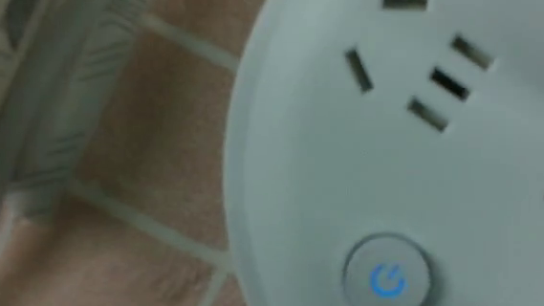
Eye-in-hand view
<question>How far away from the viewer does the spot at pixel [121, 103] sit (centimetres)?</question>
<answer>The spot at pixel [121, 103] sits about 18.7 centimetres away.</answer>
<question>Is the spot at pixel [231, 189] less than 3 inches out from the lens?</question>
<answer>No</answer>
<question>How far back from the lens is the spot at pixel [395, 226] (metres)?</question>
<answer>That's 0.154 metres.</answer>
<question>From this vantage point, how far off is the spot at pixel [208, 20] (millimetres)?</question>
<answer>Its depth is about 183 millimetres.</answer>
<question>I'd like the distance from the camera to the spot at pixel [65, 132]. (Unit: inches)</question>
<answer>Looks like 7.3 inches.</answer>
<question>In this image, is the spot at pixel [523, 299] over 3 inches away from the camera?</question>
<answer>Yes</answer>
